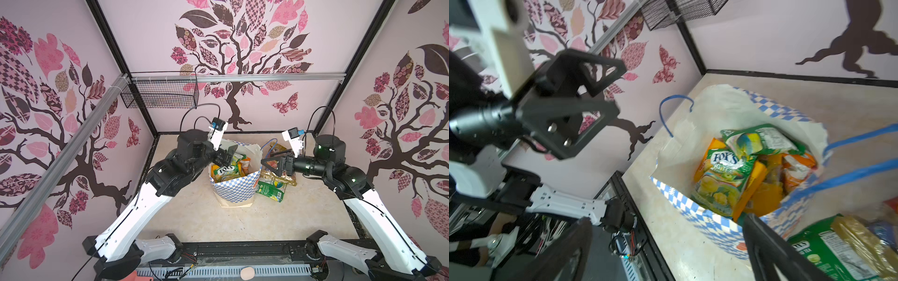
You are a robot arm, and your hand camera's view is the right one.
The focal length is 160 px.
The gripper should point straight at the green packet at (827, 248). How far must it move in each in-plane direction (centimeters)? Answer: 29.4 to the right; 21.6 down
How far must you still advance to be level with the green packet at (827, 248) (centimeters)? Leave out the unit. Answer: 11.2
